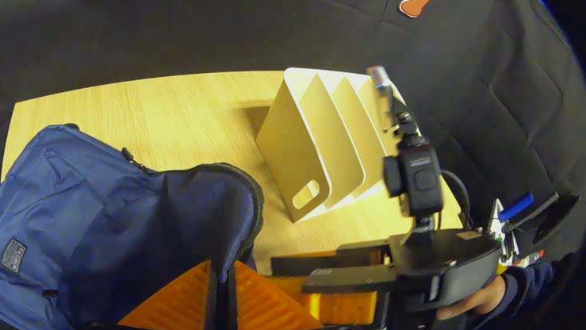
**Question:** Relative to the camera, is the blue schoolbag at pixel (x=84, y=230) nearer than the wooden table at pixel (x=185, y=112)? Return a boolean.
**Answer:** True

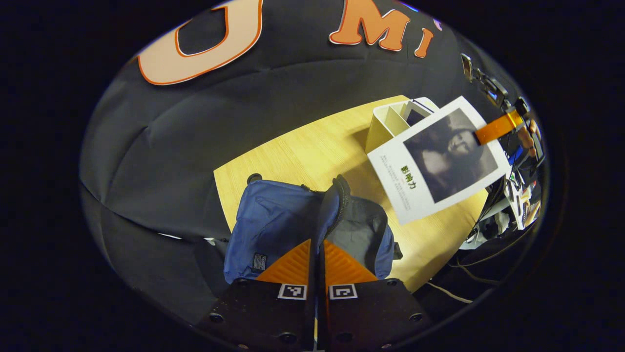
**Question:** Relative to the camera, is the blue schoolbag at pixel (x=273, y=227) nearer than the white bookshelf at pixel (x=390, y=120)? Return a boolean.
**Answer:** True

